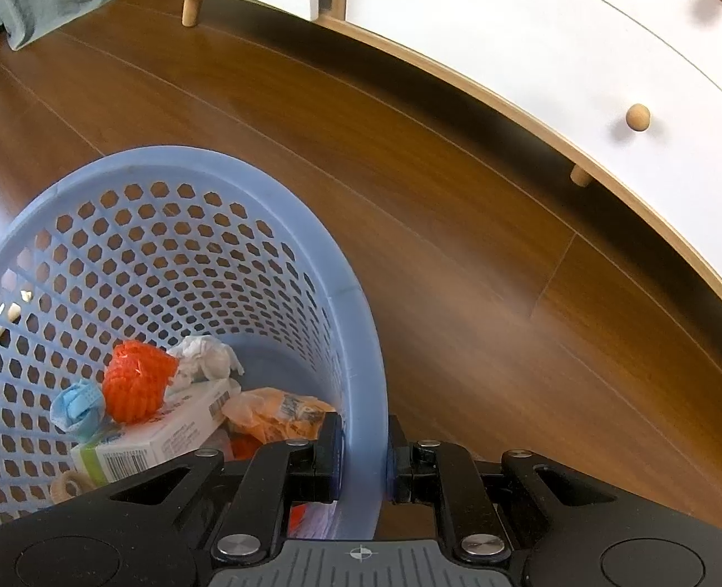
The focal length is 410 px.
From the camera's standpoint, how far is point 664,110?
0.251m

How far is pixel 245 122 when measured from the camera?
0.481 m

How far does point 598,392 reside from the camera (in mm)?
373

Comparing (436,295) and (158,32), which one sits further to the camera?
(158,32)

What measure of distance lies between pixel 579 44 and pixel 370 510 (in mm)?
366

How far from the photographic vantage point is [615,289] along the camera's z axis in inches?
16.68

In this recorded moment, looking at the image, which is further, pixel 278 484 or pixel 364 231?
pixel 364 231

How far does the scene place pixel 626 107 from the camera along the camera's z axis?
27.8 cm

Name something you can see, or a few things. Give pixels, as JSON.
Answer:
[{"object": "blue basket", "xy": [356, 330]}]

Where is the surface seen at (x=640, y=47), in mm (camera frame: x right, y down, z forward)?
(220, -201, 228)

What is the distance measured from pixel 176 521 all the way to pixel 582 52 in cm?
39.2

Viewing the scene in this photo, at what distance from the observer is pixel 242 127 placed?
0.477 metres

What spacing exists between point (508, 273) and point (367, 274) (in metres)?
0.150

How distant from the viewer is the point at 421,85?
0.526 m

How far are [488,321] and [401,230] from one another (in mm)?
128

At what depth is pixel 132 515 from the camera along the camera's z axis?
0.057m

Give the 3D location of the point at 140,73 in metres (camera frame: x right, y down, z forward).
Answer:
(-0.346, -0.361, 0.526)

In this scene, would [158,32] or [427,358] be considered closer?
[427,358]
